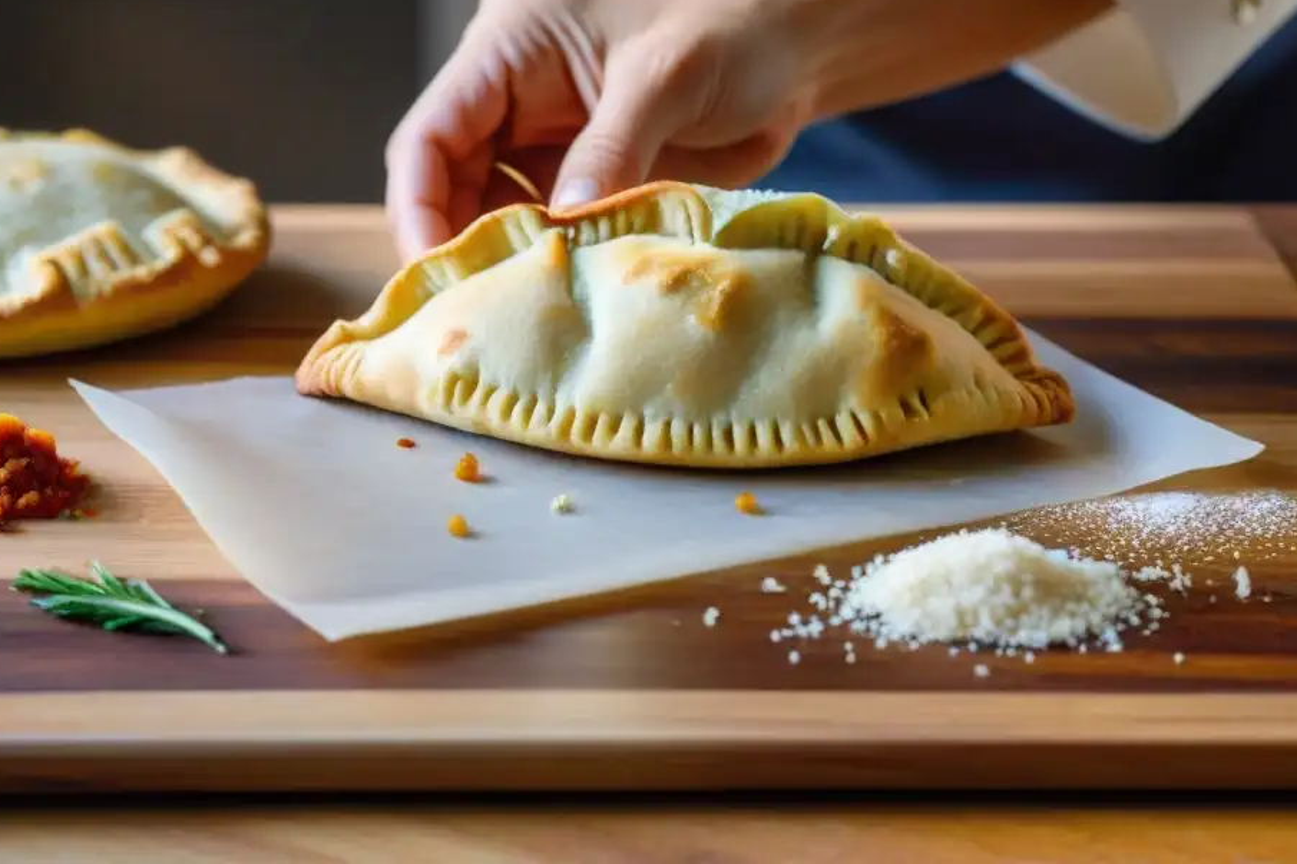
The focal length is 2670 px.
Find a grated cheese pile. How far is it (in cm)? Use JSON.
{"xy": [978, 596], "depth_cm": 51.6}
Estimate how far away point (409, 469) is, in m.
0.590
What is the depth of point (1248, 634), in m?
0.520
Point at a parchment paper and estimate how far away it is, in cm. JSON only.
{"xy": [619, 533], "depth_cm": 56.0}
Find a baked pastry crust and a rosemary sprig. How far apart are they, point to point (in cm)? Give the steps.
Baked pastry crust: pixel (691, 336), depth ≈ 59.3 cm
Rosemary sprig: pixel (112, 603), depth ≈ 52.1 cm
Offset in the image plane ≈ 12.5 cm
Depth offset = 59.3 − 52.1 = 7.2 cm
Straight-line distance = √(offset in the image plane² + depth offset²) = √(12.5² + 7.2²) = 14.4 cm
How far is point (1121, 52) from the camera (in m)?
0.813
